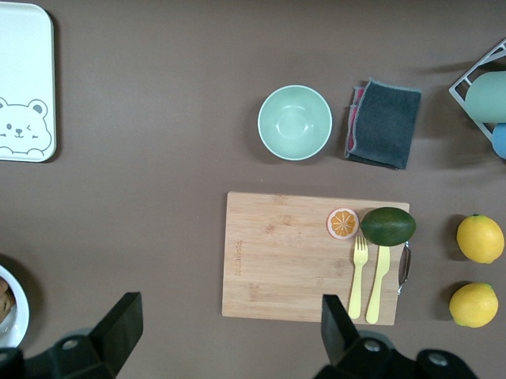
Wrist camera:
How far across, left or right, is the orange slice near column 343, row 223 from the jaws?
Options: 17 cm left | 17 cm right
17 cm right
In the direction the gripper is pointing, how far off is the cutting board near column 283, row 258?
Options: 63 cm | 104 cm | 39 cm
39 cm
Report the distance the orange slice near column 343, row 223 lies ahead of the fingertips along the gripper's heading.
Options: 25 cm | 38 cm
38 cm
Looking at the image, how far left or right of the fingertips is the cutting board near column 283, row 258?
Options: 7 cm left | 7 cm right
7 cm right
